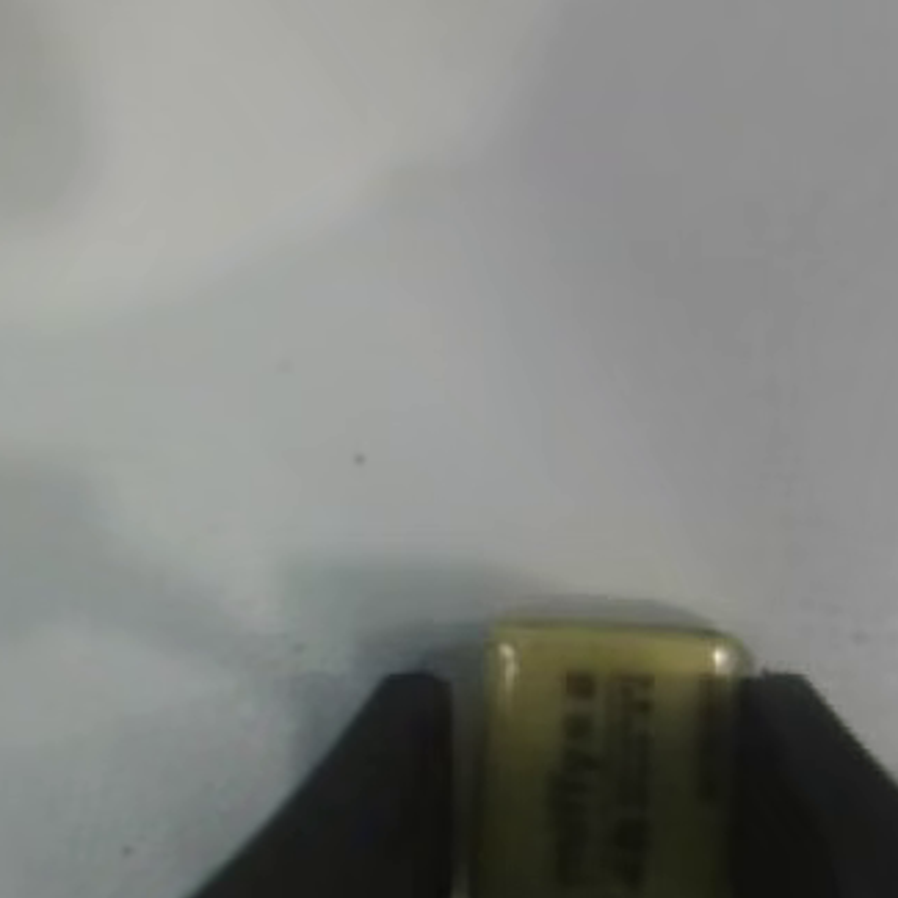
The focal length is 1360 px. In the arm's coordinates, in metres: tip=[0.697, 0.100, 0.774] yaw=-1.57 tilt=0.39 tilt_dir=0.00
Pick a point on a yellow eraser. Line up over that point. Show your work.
Yellow eraser: pixel (606, 766)
Where the gripper would land: (594, 774)
Gap right in the image ≈ 0.001 m
Gap up in the image ≈ 0.003 m
Image right, in the arm's axes = (cos(yaw), sin(yaw)) = (cos(-1.57), sin(-1.57)) = (0.001, -1.000)
Image up, in the arm's axes = (-sin(yaw), cos(yaw)) = (1.000, 0.001)
Move = gap right × image right + gap up × image up = 0.001 × (0.001, -1.000) + 0.003 × (1.000, 0.001) = (0.003, -0.001) m
Target = tip + move = (0.697, 0.100) + (0.003, -0.001) = (0.700, 0.099) m
Distance to move = √(0.003² + (-0.001)²) = 0.003 m
Lined up already (within 0.02 m)? 0.003 < 0.02, so yes
